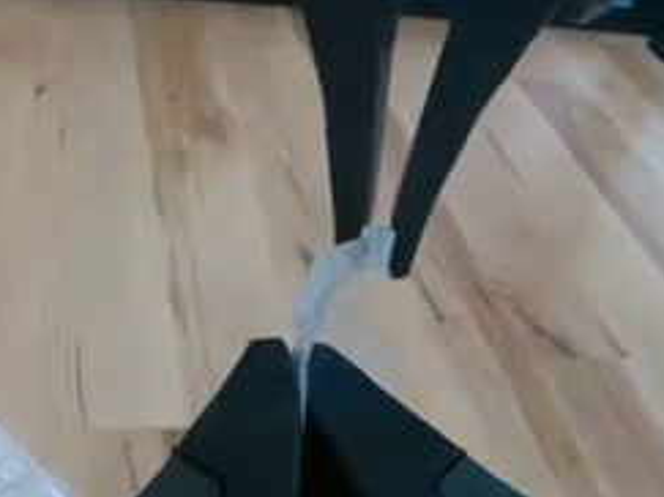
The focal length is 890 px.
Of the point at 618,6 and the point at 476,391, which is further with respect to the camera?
the point at 618,6

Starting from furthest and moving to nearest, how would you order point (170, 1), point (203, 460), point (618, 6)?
point (618, 6)
point (170, 1)
point (203, 460)

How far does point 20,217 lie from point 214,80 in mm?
150

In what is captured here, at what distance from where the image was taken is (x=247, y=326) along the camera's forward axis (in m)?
0.324

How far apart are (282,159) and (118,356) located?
0.148 meters

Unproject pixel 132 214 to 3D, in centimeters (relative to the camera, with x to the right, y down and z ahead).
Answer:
(-8.3, -1.4, 35.7)

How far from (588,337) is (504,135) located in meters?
0.146

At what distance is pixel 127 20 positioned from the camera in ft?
1.586

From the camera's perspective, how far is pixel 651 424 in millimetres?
334

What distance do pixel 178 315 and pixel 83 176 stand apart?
0.294 ft

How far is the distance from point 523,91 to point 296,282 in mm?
233

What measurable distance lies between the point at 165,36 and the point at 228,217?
158mm

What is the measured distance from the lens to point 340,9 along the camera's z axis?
19.0cm

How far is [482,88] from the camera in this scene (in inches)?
7.65

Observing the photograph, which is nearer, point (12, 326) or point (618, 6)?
point (12, 326)

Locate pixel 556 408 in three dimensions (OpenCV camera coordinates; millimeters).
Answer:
(78, 57, 330)

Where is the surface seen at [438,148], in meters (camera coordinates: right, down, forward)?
(0.023, -0.022, 0.201)

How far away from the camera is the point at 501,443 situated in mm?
311

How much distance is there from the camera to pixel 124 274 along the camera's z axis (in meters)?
0.328

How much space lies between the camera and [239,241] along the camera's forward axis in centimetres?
35.9

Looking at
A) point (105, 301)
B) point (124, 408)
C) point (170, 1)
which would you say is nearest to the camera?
point (124, 408)

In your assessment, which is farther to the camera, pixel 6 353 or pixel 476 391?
pixel 476 391

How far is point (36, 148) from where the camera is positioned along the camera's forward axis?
0.376 meters
